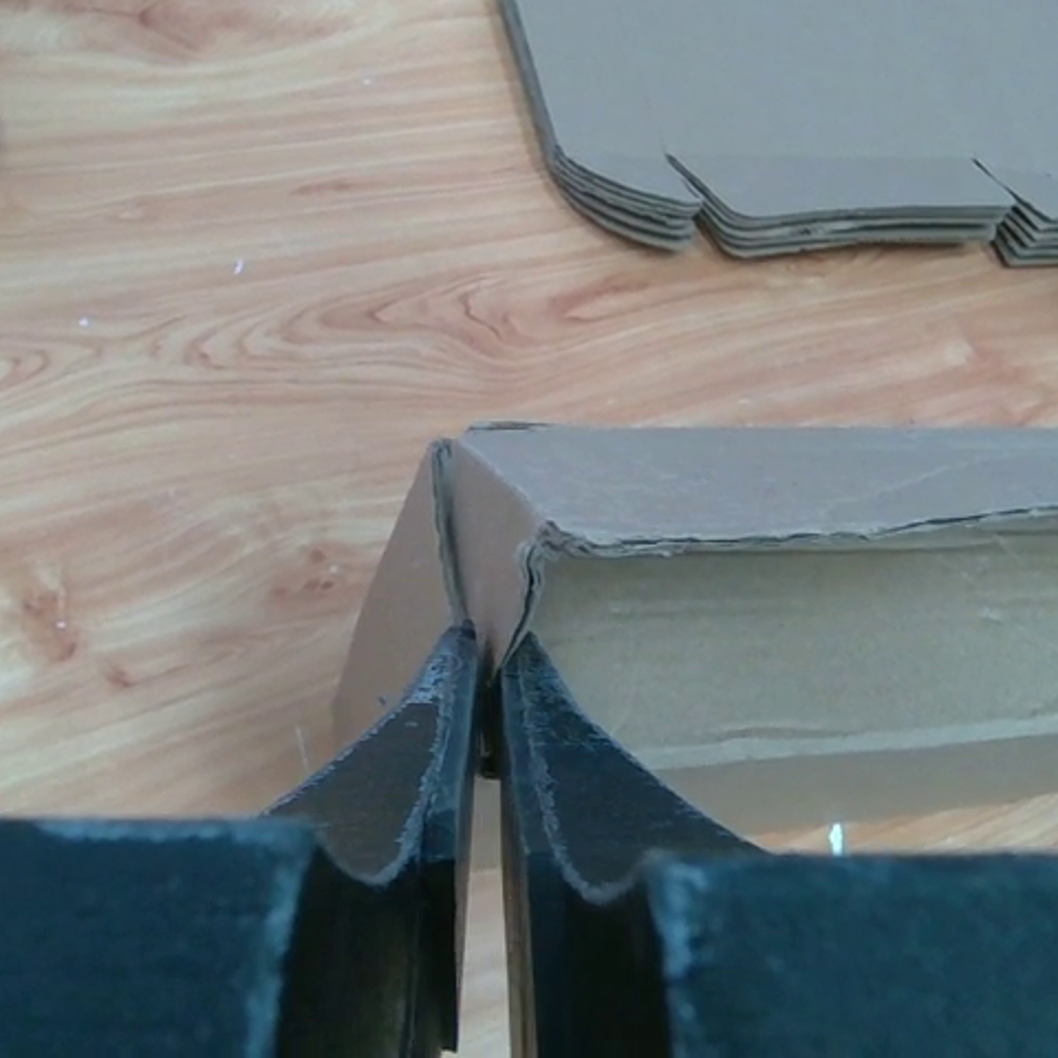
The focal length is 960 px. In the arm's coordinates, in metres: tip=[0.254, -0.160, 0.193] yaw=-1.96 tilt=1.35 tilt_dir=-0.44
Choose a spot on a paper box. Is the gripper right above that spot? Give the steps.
Paper box: at (880, 622)
Where the gripper would land: (488, 649)
Gap right in the image ≈ 0.076 m
Gap up in the image ≈ 0.014 m
Image right, in the arm's axes = (cos(yaw), sin(yaw)) = (cos(-1.96), sin(-1.96)) = (-0.379, -0.925)
Image up, in the arm's axes = (-sin(yaw), cos(yaw)) = (0.925, -0.379)
Move = gap right · image right + gap up · image up = 0.076 · (-0.379, -0.925) + 0.014 · (0.925, -0.379) = (-0.016, -0.076) m
New position = tip + move = (0.254, -0.160) + (-0.016, -0.076) = (0.238, -0.236) m
Length of the move = √((-0.016)² + (-0.076)²) = 0.078 m
Lined up (within 0.02 m)? 0.078 ≥ 0.02, so no
